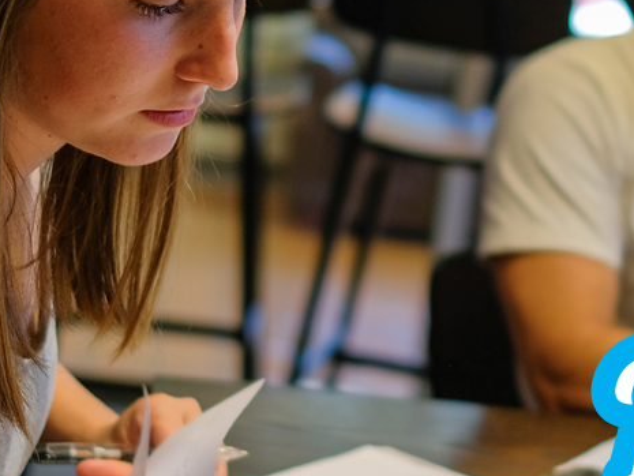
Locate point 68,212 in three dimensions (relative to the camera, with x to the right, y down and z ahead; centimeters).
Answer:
(-19, -2, 111)

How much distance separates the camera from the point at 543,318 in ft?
5.61

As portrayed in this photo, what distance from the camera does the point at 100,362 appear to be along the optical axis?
3.65m

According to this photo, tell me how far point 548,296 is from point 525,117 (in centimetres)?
28

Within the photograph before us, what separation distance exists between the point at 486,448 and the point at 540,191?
531 mm

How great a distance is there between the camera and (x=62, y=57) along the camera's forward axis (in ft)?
2.80

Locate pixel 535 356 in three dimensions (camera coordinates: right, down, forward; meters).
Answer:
(0.26, 0.14, 1.70)

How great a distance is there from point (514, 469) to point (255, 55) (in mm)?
2232

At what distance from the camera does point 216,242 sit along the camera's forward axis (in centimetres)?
561

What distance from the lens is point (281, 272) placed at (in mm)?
5224

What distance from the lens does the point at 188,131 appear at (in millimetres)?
1125

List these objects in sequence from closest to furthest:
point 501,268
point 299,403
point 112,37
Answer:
1. point 112,37
2. point 299,403
3. point 501,268

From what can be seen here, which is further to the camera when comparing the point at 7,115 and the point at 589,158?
the point at 589,158

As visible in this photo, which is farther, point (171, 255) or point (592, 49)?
point (592, 49)

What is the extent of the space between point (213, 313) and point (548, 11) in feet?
6.31

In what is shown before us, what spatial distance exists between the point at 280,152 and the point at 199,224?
1.66 ft

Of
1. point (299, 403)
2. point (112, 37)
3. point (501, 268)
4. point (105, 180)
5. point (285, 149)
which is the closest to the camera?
point (112, 37)

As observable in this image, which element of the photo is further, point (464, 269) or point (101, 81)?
point (464, 269)

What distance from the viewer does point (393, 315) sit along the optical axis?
4856 mm

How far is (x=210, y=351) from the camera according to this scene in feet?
13.7

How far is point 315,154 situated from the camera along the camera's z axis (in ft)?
19.5

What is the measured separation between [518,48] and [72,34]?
90.2 inches

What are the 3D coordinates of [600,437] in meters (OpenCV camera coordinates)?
(0.28, 0.19, 1.40)
